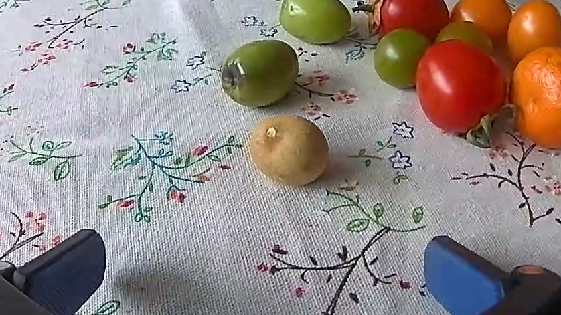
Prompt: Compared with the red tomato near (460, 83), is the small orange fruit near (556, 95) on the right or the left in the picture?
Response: right

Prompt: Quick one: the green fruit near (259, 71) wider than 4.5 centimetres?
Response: no

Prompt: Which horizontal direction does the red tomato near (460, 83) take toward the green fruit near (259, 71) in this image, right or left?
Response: left

